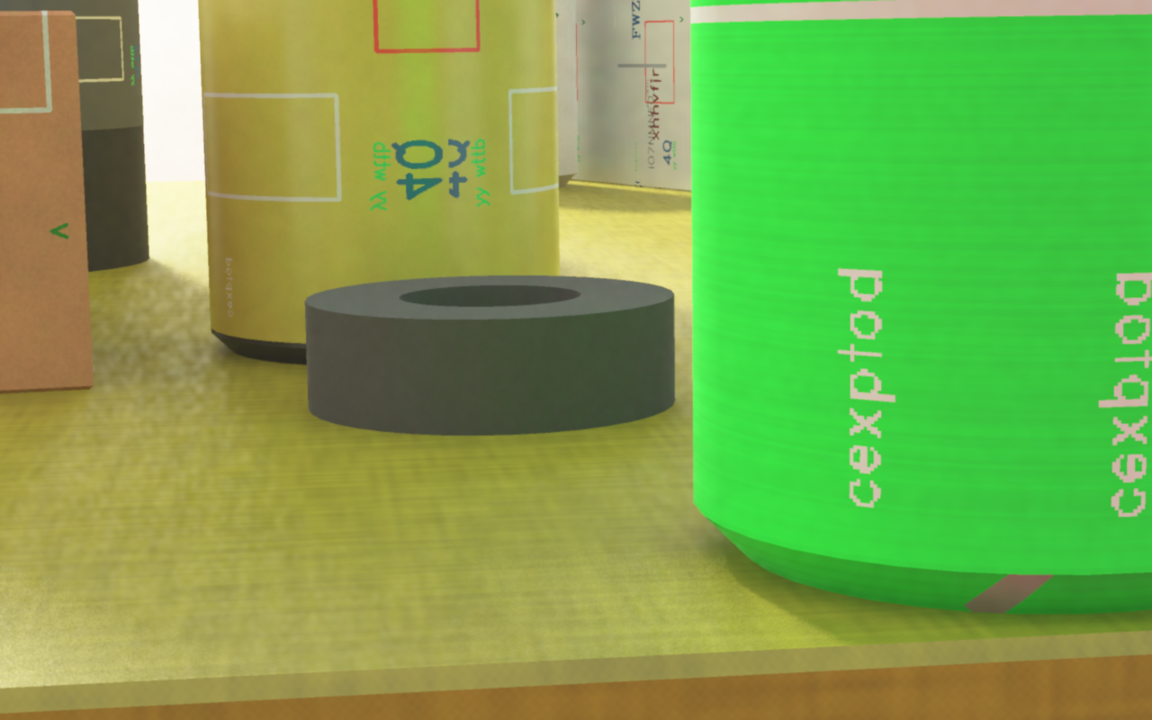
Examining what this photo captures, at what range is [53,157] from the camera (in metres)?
0.39

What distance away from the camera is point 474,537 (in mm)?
274

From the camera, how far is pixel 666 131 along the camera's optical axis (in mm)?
896

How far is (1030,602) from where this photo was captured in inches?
9.15

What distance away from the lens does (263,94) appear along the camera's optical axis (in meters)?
0.41

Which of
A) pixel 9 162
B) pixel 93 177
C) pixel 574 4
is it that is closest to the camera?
pixel 9 162

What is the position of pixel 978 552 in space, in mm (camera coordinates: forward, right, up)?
(228, 43, -21)

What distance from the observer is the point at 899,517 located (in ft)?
0.76

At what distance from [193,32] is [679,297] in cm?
255.7

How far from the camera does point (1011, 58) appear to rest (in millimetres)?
220

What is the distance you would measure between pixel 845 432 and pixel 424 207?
0.635 ft

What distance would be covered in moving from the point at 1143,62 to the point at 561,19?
0.69 metres

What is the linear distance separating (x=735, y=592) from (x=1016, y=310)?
48 millimetres

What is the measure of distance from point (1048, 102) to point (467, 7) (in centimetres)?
20.9

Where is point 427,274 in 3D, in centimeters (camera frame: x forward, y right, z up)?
(41.6, -2.9, 1.7)

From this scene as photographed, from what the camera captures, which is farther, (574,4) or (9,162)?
(574,4)

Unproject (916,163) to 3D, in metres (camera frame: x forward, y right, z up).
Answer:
(0.225, 0.036, 0.021)

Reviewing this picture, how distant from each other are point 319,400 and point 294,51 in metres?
0.08

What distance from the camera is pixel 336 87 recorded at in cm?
40.9

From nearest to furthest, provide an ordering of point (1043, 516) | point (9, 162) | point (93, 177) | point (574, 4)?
point (1043, 516), point (9, 162), point (93, 177), point (574, 4)

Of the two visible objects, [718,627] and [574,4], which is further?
[574,4]

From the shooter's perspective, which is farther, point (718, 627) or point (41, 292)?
point (41, 292)

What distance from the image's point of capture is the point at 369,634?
0.756 feet
